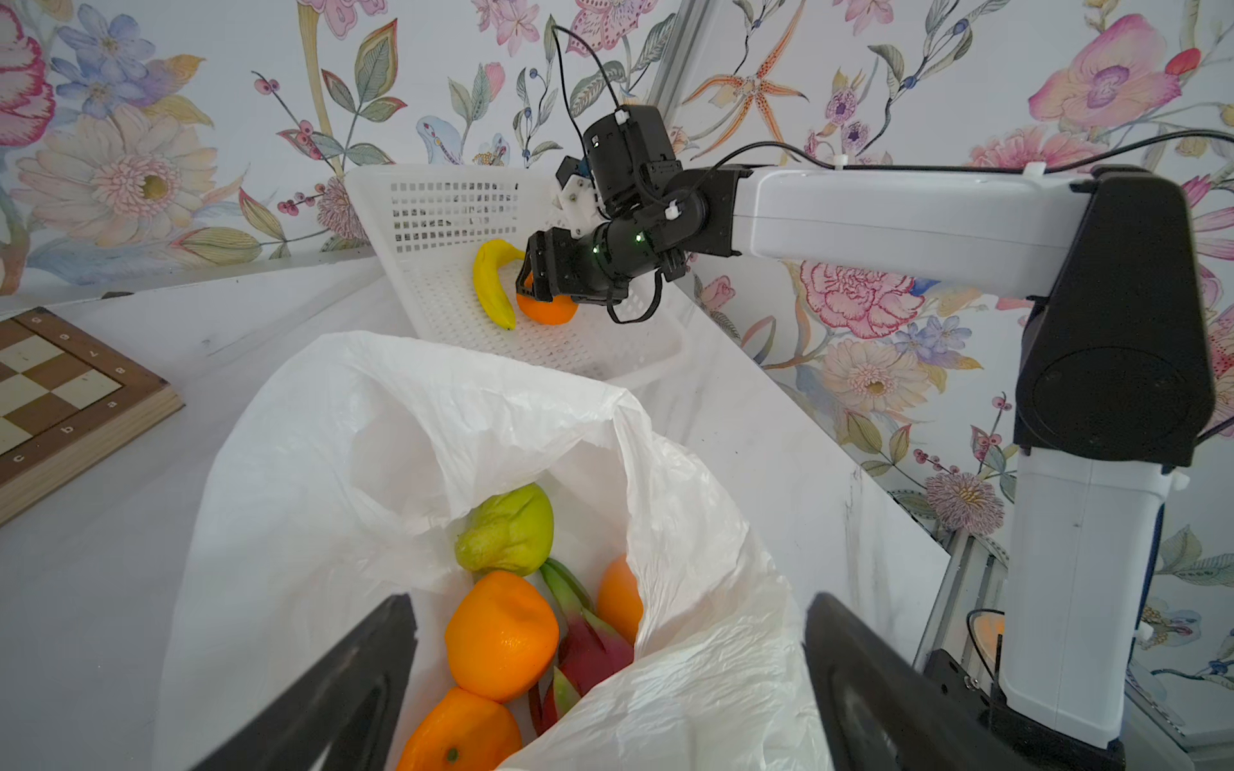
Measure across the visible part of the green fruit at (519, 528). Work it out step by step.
True size ≈ 6.5 cm
Opposite edges: (469, 524), (553, 531)
Size in pixels = √((553 − 469)² + (531 − 524)²) = 84 px
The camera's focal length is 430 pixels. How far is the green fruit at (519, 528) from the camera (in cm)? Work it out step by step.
Depth = focal length × true size ÷ size in pixels = 430 × 6.5 ÷ 84 = 33.3 cm
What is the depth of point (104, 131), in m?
0.37
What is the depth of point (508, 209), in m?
0.60
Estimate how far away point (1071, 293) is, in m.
0.21
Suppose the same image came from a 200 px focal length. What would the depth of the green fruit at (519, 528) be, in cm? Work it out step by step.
Depth = focal length × true size ÷ size in pixels = 200 × 6.5 ÷ 84 = 15.5 cm
